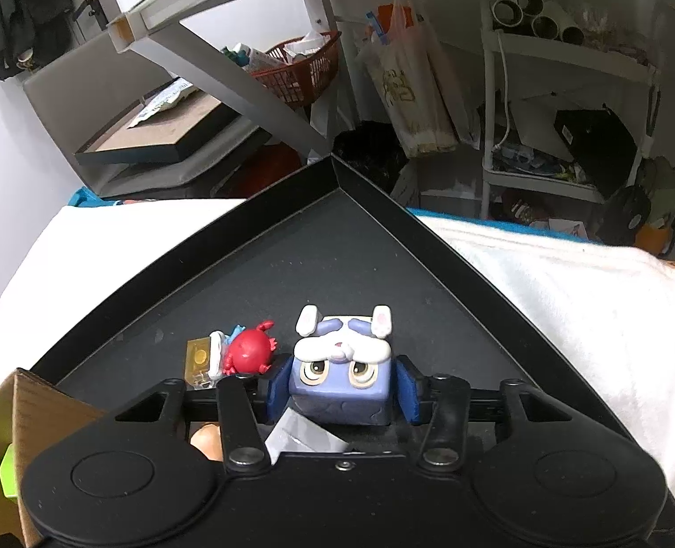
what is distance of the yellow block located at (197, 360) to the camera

The estimated depth of the yellow block located at (197, 360) from the camera is 172 millimetres.

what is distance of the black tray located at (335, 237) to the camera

The estimated depth of the black tray located at (335, 237) from the camera is 233 millimetres.

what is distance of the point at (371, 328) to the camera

The estimated depth of the point at (371, 328) from the camera is 133 millimetres.

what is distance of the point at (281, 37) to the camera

The estimated depth of the point at (281, 37) from the camera is 599 millimetres.

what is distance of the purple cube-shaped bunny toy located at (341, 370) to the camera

The estimated depth of the purple cube-shaped bunny toy located at (341, 370) from the camera is 123 millimetres.

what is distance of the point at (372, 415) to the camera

The estimated depth of the point at (372, 415) from the camera is 123 millimetres.

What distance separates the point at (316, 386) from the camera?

The estimated depth of the point at (316, 386) from the camera is 119 millimetres.

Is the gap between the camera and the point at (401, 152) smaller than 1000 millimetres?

yes

